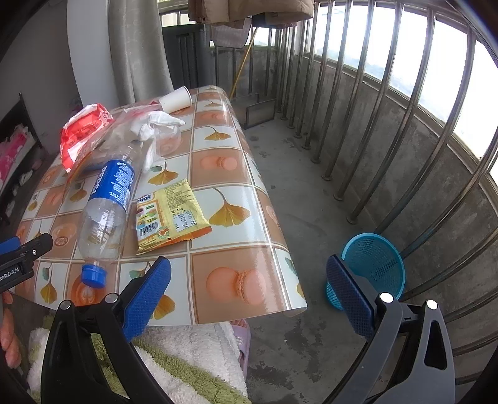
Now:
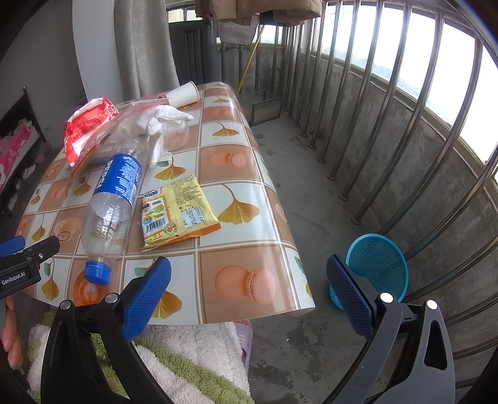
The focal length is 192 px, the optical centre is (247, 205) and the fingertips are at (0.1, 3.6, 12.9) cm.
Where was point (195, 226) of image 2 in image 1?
[186, 229]
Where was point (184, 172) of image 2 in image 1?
[176, 177]
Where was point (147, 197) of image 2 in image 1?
[141, 202]
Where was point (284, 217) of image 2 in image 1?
[275, 219]
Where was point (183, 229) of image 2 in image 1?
[175, 232]
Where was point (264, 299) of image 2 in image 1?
[254, 299]
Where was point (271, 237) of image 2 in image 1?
[262, 239]
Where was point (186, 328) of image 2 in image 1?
[181, 329]
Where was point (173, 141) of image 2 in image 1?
[166, 146]
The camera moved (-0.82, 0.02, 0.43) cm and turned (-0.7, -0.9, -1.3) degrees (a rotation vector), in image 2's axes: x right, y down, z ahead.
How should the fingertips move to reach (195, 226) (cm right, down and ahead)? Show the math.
In image 1: (186, 229)
Lens distortion: small
Without the rotation = (186, 229) rotated by (0.7, 0.9, 1.3) degrees = (189, 225)
Shift in x = 189 - 195 = -6 px, too small to triangulate
Estimated depth ≈ 20.5 cm
Right of the camera ≈ -5.8 cm
Down from the camera ≈ 2.4 cm
From the fingertips = (right, down, depth) - fingertips = (-5.8, 2.4, 20.5) - (0.1, 3.6, 12.9) = (-5.9, -1.2, 7.6) cm
Between the fingers? no
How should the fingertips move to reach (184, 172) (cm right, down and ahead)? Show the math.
In image 1: (176, 177)
Lens distortion: small
Without the rotation = (176, 177) rotated by (0.7, 0.9, 1.3) degrees = (180, 173)
Shift in x = 180 - 184 = -4 px, too small to triangulate
Estimated depth ≈ 28.4 cm
Right of the camera ≈ -9.9 cm
Down from the camera ≈ -5.0 cm
From the fingertips = (right, down, depth) - fingertips = (-9.9, -5.0, 28.4) - (0.1, 3.6, 12.9) = (-10.0, -8.6, 15.5) cm
Between the fingers? no
